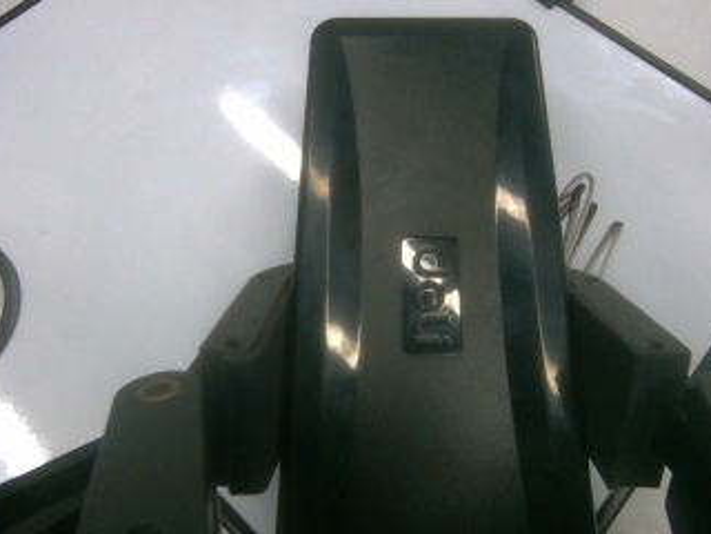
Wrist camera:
[request] Which of these two is further from the camera: the spot at pixel (314,201), the spot at pixel (123,292)?
[reply] the spot at pixel (123,292)
[request] how far away is the spot at pixel (181,101) from the camera in this shot
[reply] approx. 13.7 cm
[request] quick q: the spot at pixel (514,30) under 19 cm from the cam? (yes/no)
[reply] yes
[request] Estimate depth: the spot at pixel (56,228).
[reply] approx. 12.5 cm
[request] How far into the scene is the spot at pixel (338,357), counting from the camera?
[reply] approx. 7.4 cm
[request] Tell me the distance from the viewpoint to the spot at pixel (216,403).
[reply] approx. 6.4 cm
[request] How far is the spot at pixel (216,403) from the spot at pixel (181,101)?
[reply] approx. 10.1 cm
